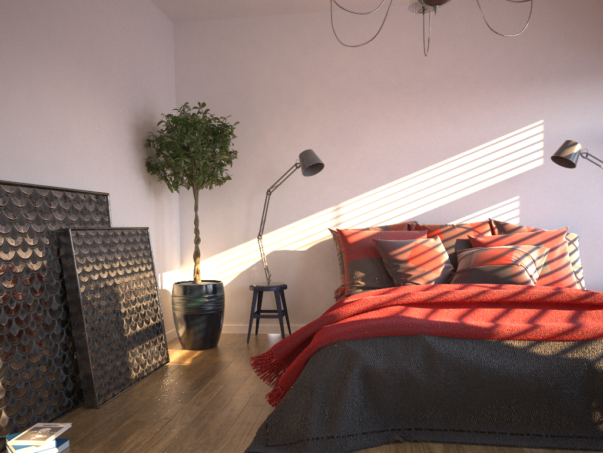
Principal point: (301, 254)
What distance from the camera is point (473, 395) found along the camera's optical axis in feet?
7.80

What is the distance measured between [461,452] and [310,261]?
273 centimetres

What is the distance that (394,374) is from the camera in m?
2.40

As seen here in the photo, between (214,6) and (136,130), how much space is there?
4.44 feet

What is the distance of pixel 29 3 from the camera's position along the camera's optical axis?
9.26 ft

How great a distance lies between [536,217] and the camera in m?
4.52

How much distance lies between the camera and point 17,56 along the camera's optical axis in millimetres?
2728

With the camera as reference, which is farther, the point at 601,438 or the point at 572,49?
the point at 572,49

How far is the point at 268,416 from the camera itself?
247cm

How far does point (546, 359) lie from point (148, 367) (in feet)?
8.23

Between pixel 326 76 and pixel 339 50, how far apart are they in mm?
256

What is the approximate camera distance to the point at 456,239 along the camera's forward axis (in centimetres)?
424

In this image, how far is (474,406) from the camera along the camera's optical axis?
239 centimetres

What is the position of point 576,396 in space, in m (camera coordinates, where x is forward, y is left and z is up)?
(2.32, -1.22, -0.63)

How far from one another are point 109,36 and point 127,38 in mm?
293

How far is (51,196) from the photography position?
2.86 metres

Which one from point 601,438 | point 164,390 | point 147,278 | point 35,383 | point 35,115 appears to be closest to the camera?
point 601,438

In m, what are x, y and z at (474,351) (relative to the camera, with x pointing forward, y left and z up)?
(2.42, -0.80, -0.45)

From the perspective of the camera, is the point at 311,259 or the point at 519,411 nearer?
the point at 519,411

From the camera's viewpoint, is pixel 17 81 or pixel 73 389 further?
pixel 73 389

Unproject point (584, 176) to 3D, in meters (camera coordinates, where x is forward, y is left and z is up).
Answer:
(4.45, -2.41, 0.67)

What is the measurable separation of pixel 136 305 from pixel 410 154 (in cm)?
266

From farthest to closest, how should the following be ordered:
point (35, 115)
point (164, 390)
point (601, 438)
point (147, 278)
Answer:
point (147, 278) > point (164, 390) > point (35, 115) > point (601, 438)
